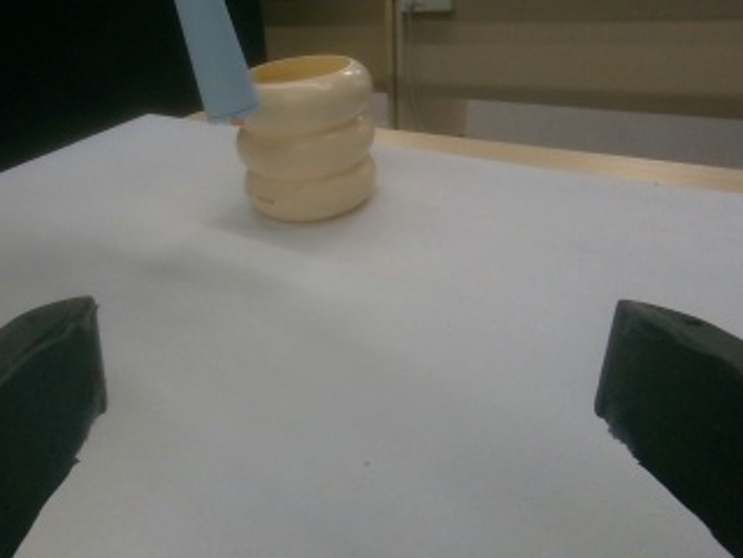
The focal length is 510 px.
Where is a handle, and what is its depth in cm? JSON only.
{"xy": [212, 54], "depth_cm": 25.5}
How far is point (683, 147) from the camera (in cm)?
139.6
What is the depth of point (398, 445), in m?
0.207
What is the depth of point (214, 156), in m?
0.507
